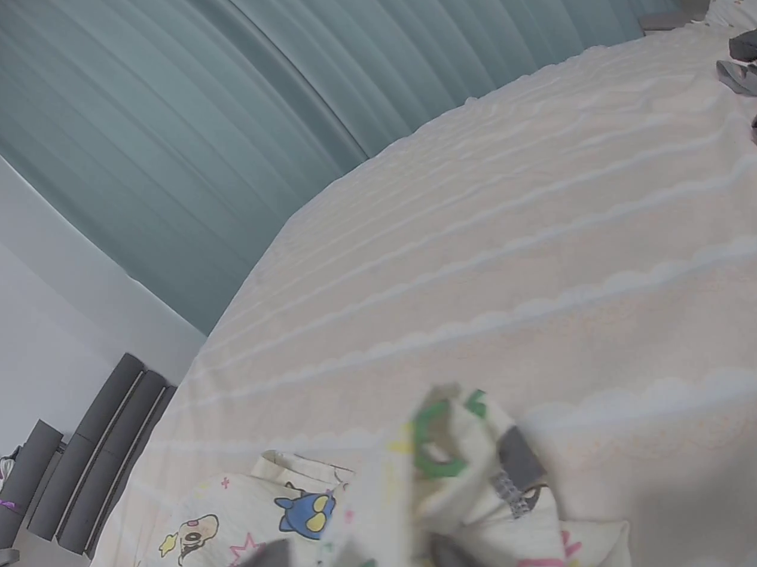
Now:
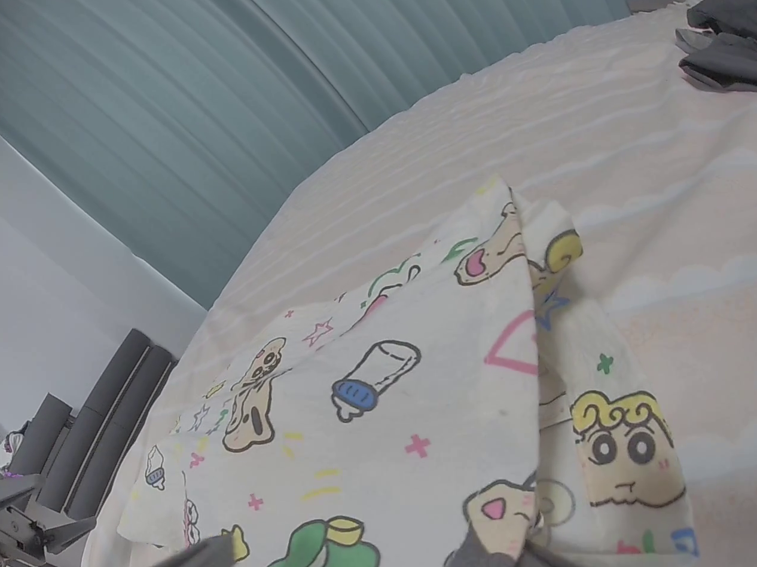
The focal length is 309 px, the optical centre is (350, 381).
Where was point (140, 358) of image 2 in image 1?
[133, 383]
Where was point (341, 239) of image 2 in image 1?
[326, 320]
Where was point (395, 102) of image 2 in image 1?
[396, 127]
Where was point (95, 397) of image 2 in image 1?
[86, 423]
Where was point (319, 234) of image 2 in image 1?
[304, 299]
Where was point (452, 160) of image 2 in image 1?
[462, 226]
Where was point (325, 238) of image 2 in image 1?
[310, 310]
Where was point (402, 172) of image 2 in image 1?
[401, 229]
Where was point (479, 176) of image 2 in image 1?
[498, 266]
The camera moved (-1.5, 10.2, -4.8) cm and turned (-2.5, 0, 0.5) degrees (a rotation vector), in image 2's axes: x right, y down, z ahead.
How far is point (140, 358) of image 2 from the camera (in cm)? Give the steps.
In image 1: (133, 383)
Lens distortion: too large to triangulate
Depth ~ 177.8 cm
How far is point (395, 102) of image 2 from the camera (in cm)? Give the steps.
In image 1: (396, 127)
Lens distortion: too large to triangulate
Depth ~ 100.1 cm
